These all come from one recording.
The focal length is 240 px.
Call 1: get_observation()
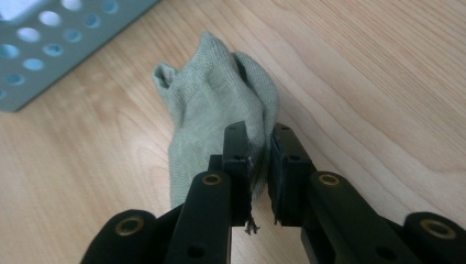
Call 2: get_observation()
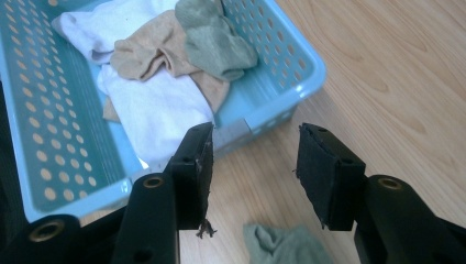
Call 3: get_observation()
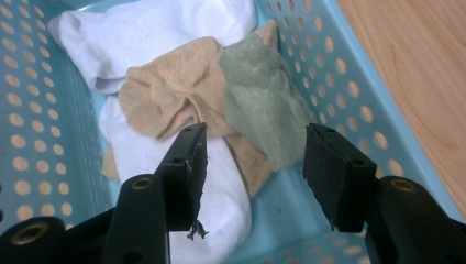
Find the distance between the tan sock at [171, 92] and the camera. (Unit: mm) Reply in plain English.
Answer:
In camera coordinates, the tan sock at [171, 92] has a depth of 183 millimetres.
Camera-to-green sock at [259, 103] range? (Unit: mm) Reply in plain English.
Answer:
Seen from the camera, the green sock at [259, 103] lies at a depth of 144 millimetres.
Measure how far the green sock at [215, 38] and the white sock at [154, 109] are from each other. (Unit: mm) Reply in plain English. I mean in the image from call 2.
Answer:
The vector from the green sock at [215, 38] to the white sock at [154, 109] has a length of 84 millimetres.
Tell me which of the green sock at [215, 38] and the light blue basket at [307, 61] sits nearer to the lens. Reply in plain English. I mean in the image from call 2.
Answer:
Depth-wise, of the green sock at [215, 38] and the light blue basket at [307, 61], the nearer is the light blue basket.
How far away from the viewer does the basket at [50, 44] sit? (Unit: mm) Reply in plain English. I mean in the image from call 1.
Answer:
Along the camera's viewing axis, the basket at [50, 44] is 144 millimetres out.
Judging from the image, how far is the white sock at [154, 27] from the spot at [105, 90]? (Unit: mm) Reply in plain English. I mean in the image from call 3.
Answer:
The estimated distance from the spot at [105, 90] to the white sock at [154, 27] is 70 millimetres.
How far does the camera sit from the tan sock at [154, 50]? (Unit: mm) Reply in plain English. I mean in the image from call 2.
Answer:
From where the picture was taken, the tan sock at [154, 50] is about 241 millimetres away.
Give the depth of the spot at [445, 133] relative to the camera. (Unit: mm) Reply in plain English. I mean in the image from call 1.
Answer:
From the lens, the spot at [445, 133] is about 125 millimetres away.
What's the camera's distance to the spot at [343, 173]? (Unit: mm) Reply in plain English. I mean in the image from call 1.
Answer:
The image puts the spot at [343, 173] at a depth of 127 millimetres.
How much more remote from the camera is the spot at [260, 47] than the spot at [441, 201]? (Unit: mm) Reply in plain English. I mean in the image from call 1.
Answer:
The range offset of the spot at [260, 47] beyond the spot at [441, 201] is 34 millimetres.
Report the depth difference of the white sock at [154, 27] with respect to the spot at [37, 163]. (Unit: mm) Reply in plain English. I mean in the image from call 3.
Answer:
Subtracting the depth of the spot at [37, 163] from that of the white sock at [154, 27] gives 57 millimetres.
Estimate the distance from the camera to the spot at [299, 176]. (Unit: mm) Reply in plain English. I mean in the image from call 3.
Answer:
In camera coordinates, the spot at [299, 176] has a depth of 183 millimetres.
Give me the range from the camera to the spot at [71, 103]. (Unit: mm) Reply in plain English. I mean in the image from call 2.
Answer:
Seen from the camera, the spot at [71, 103] lies at a depth of 243 millimetres.
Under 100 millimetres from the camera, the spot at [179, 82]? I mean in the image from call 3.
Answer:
No.
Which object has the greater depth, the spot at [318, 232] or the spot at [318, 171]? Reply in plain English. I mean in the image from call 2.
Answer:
For the spot at [318, 232] versus the spot at [318, 171], the deeper object is the spot at [318, 232].
